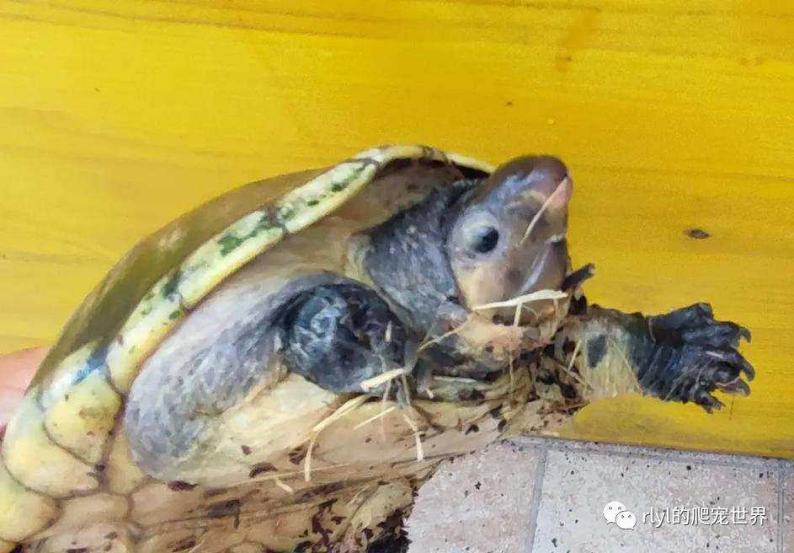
The distance between the lens and the hay piece at (x=523, y=299) is 13 inches.
